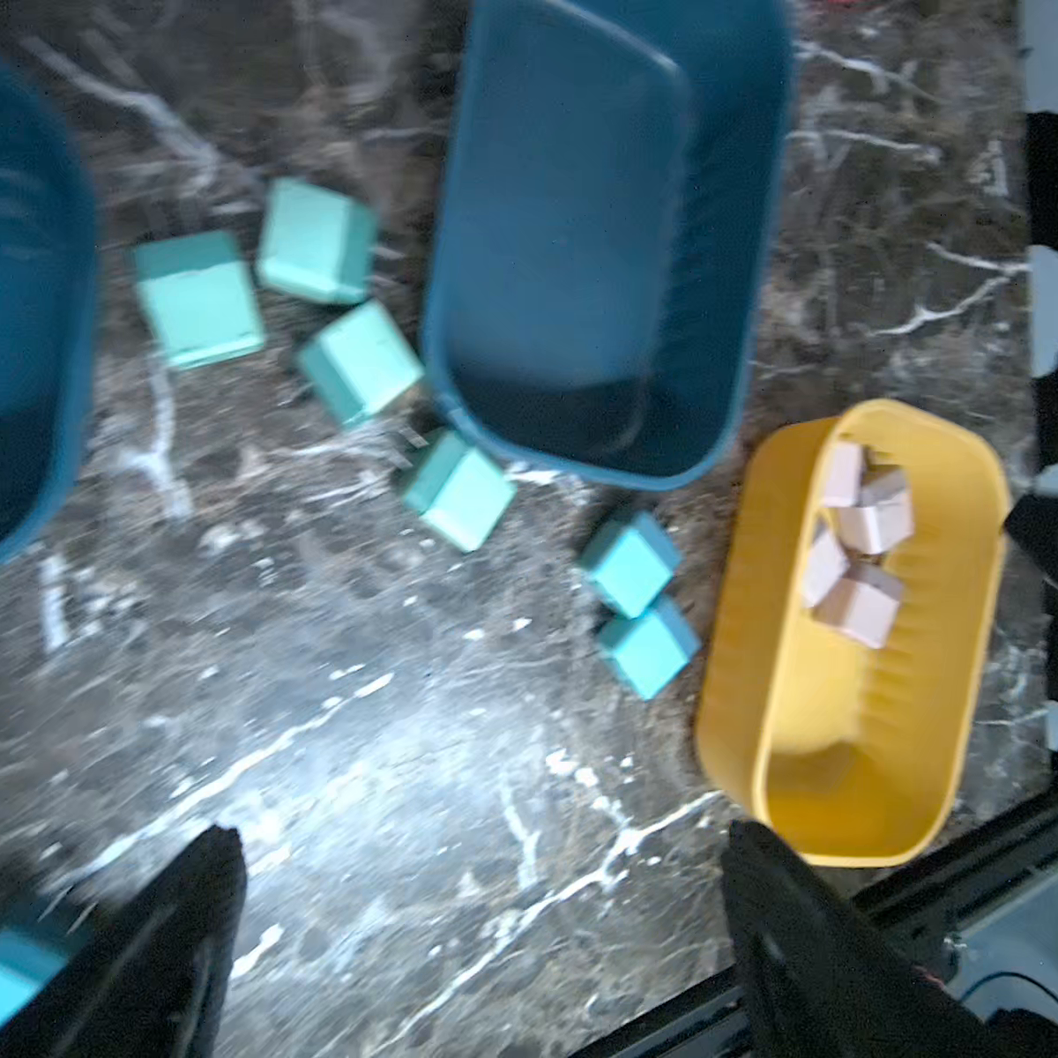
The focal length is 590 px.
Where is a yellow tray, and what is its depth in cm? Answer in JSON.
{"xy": [833, 725], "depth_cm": 42.0}
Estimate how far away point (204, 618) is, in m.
0.276
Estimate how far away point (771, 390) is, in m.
0.386
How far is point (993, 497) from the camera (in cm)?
35.5
